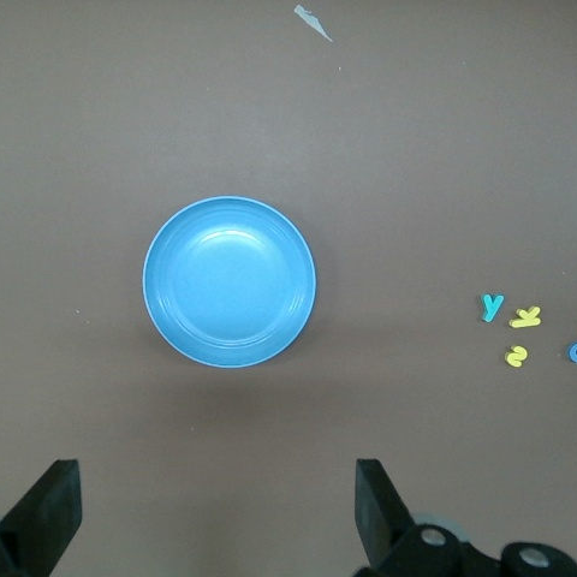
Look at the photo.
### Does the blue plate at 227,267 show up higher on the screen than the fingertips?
yes

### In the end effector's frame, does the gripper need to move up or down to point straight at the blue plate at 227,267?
up

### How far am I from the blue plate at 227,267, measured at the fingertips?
15.5 in

